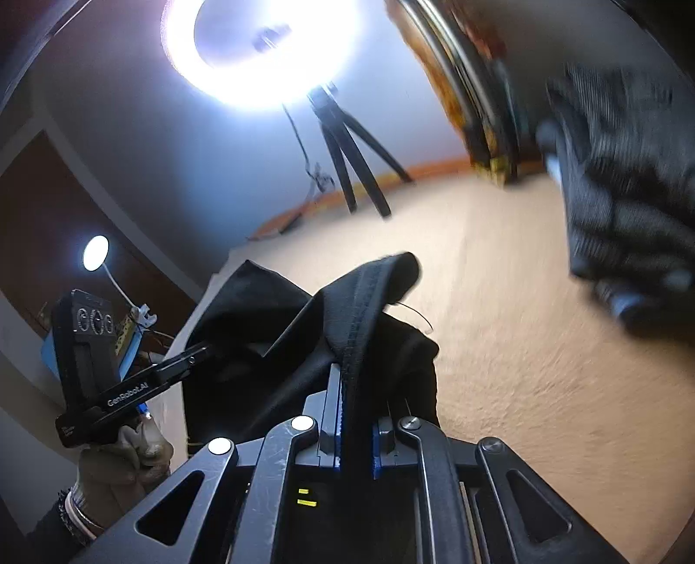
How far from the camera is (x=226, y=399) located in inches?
6.41

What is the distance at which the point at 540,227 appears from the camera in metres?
0.201

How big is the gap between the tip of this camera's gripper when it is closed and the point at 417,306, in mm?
120

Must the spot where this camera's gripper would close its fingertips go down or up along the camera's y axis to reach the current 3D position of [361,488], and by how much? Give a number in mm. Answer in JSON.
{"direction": "down", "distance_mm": 34}

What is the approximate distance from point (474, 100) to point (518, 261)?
21.8 centimetres

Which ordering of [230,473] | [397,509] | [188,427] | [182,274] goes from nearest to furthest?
[230,473], [397,509], [188,427], [182,274]

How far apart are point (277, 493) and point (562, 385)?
0.166 metres

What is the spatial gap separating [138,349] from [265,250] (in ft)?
2.101

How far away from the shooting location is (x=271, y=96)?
0.921ft

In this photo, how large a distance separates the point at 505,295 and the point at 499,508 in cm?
17.8

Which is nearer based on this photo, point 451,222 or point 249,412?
point 249,412

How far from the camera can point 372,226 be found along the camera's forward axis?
360mm

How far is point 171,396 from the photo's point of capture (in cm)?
38.1

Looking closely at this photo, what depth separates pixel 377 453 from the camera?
71 millimetres

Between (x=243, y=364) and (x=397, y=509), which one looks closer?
(x=397, y=509)

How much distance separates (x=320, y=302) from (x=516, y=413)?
0.444 feet

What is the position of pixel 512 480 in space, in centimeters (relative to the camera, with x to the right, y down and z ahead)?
(4.5, 5.0, 5.2)

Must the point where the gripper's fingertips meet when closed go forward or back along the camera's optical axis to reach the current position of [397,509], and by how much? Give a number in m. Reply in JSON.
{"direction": "back", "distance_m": 0.051}

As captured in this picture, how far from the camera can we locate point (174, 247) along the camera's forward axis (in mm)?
1313

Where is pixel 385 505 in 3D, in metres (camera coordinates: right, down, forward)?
(0.013, 0.079, 0.080)

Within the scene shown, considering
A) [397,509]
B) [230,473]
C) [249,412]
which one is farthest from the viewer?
[249,412]

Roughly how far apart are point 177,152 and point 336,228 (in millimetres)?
674

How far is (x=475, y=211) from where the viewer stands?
0.265 m

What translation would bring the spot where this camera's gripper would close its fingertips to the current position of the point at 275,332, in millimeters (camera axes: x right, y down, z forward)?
(-45, -18, 20)

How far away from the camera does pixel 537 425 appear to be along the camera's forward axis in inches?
4.65

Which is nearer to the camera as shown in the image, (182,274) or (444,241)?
(444,241)

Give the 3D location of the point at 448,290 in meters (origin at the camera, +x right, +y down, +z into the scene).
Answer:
(0.084, -0.009, 0.221)
